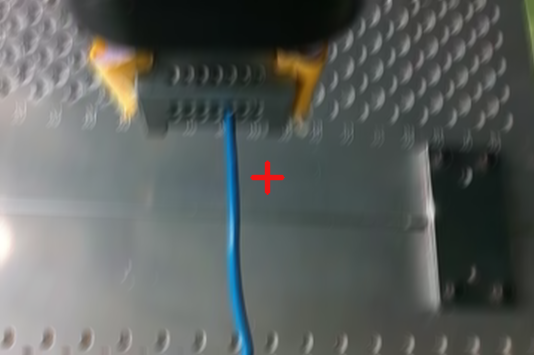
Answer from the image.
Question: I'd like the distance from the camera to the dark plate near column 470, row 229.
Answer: Somewhere near 275 mm.

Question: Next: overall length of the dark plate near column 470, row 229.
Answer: My estimate is 99 mm.

